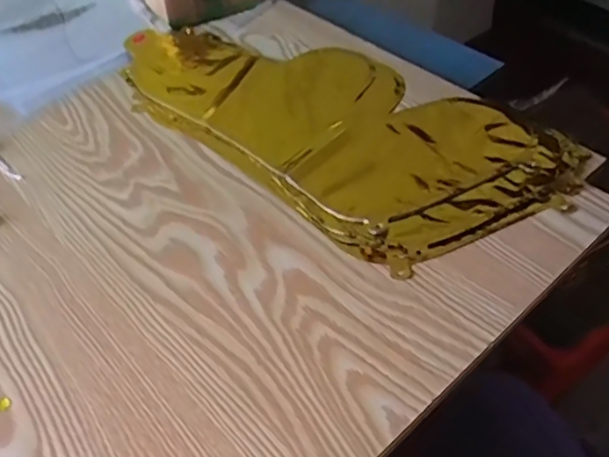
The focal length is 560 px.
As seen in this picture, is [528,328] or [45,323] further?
[528,328]

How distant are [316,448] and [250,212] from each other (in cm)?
21.1

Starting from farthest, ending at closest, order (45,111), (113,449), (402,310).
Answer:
(45,111) > (402,310) > (113,449)

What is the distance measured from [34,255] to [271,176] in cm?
20.5

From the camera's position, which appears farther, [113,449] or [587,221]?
[587,221]

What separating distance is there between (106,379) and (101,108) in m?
0.320

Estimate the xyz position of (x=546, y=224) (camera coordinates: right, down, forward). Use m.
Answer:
(0.195, -0.003, 0.449)

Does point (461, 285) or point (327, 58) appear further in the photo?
point (327, 58)

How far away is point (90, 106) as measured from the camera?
1.919 ft

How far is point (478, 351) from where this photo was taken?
0.370 meters

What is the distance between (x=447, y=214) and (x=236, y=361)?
210mm

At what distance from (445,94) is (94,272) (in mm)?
382

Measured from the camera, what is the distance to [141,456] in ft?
1.082

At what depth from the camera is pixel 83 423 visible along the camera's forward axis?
34.6 centimetres

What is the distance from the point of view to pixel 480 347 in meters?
0.373

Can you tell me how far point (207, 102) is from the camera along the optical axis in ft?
1.909

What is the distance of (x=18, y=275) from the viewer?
431 millimetres

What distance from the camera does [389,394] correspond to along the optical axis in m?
0.350

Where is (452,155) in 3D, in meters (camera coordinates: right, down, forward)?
(0.139, -0.068, 0.526)

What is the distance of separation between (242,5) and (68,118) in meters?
0.260

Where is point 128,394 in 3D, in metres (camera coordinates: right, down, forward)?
(-0.114, 0.108, 0.358)

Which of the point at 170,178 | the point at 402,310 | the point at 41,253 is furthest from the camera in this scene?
the point at 170,178

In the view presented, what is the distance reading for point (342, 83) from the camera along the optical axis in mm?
594
